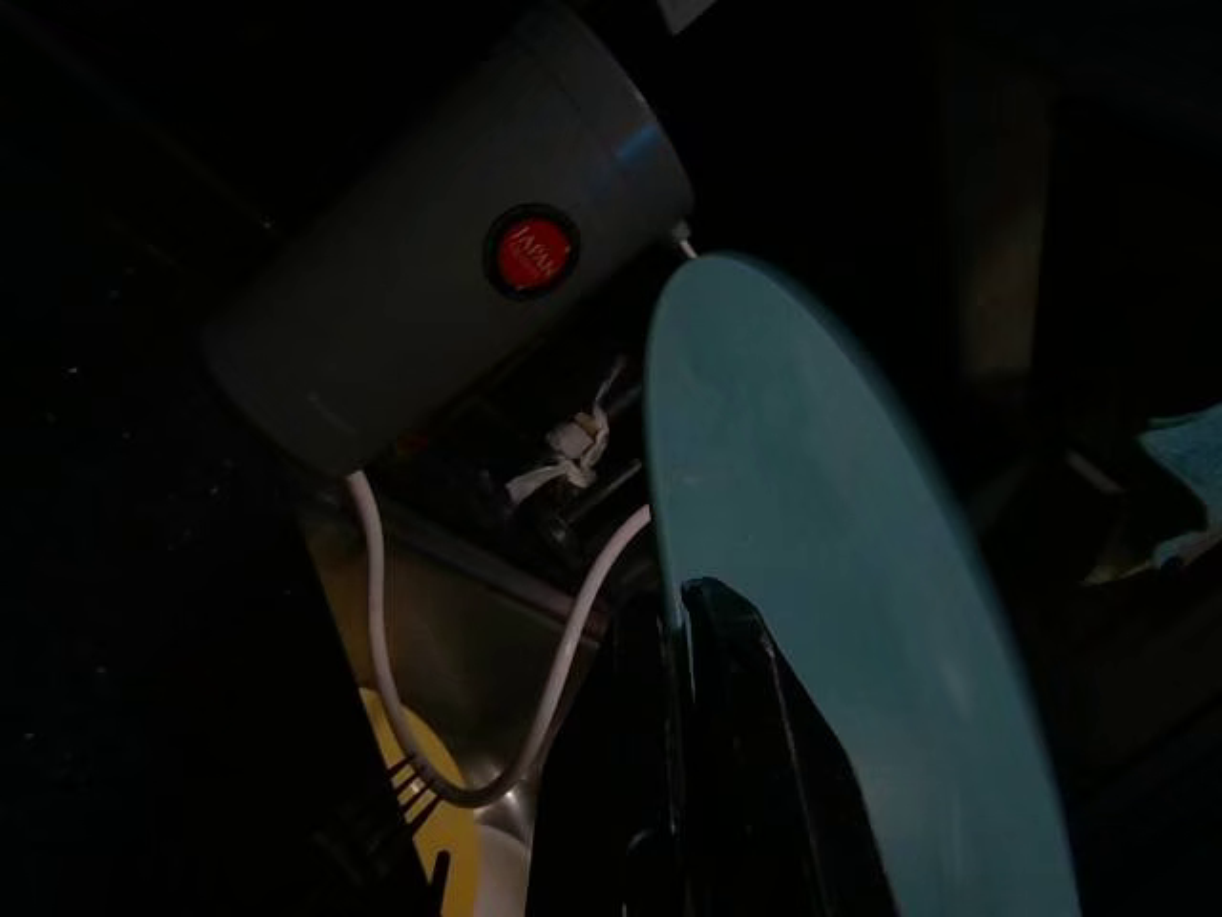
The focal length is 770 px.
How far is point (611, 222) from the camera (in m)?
0.371
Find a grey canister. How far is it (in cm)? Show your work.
Position in the image: (449, 268)
Edge pixels: (273, 438), (635, 88)
Span in pixels = sqrt((635 - 273)**2 + (438 - 88)**2) = 504 px
Physical span ~ 23.5 cm
Depth = focal length * physical span / span in pixels = 770 * 23.5 / 504 = 35.9 cm
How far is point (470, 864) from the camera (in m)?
0.549
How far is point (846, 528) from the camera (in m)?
0.200
